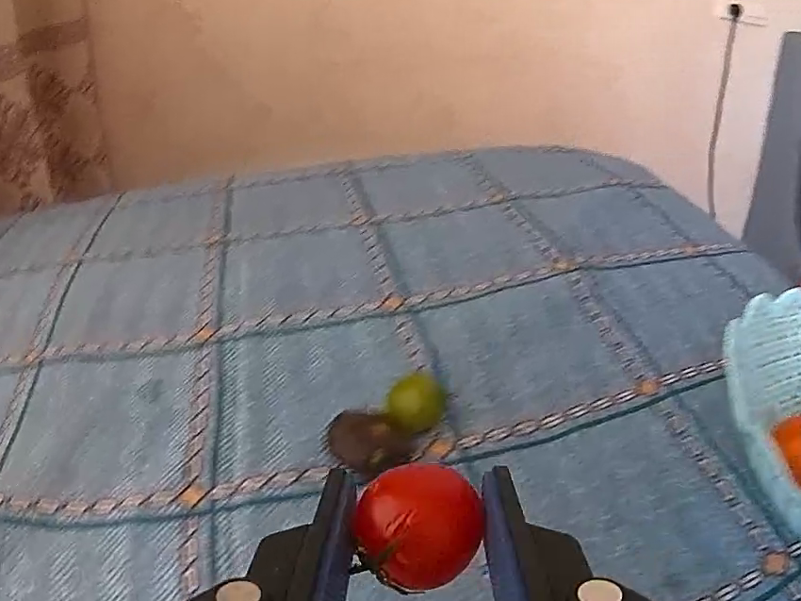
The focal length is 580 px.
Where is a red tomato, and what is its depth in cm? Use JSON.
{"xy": [421, 521], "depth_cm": 10.6}
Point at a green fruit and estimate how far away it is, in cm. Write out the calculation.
Location: (416, 401)
Opposite edges: (395, 383), (435, 424)
Size in pixels = √((435 - 395)² + (424 - 383)²) = 57 px
Real size ≈ 2.9 cm
Distance = focal length × real size / size in pixels = 580 × 2.9 / 57 = 29.5 cm
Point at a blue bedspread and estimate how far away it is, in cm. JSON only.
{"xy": [75, 414], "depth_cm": 29.5}
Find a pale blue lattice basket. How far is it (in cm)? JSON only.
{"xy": [788, 346], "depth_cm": 29.0}
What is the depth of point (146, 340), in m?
0.35
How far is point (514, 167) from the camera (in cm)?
57.6
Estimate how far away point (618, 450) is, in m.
0.28
